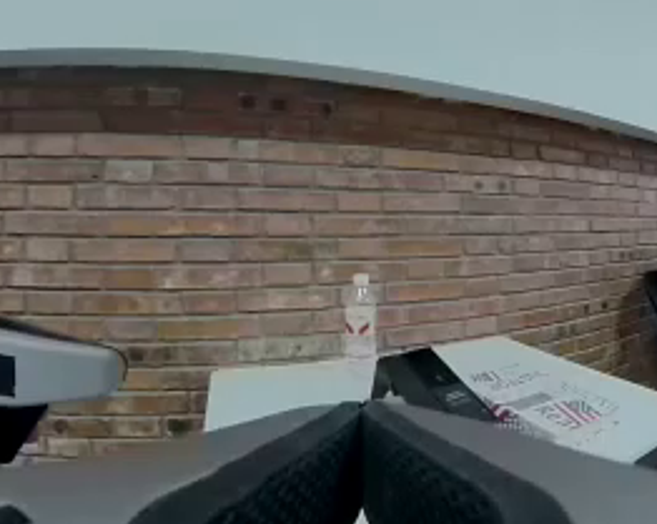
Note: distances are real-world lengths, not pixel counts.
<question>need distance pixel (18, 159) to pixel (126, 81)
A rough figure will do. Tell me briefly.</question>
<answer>Close to 0.31m.</answer>
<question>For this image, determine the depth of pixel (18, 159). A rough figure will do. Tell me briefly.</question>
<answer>It's roughly 0.73m from the lens.</answer>
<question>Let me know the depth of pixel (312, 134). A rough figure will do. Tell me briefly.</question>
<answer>It's roughly 0.89m from the lens.</answer>
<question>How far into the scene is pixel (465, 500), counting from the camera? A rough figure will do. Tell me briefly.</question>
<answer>Close to 0.07m.</answer>
